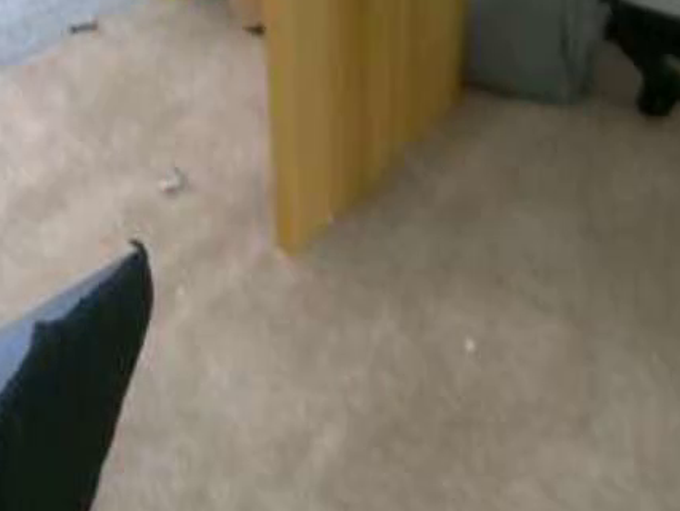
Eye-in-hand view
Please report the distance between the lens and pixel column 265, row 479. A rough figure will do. 64 centimetres
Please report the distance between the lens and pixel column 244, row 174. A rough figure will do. 96 centimetres
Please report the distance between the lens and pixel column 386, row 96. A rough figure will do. 93 centimetres
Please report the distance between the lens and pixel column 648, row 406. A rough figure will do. 68 centimetres
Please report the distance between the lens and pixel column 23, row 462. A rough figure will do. 9 centimetres
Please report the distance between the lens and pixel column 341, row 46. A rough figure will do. 82 centimetres
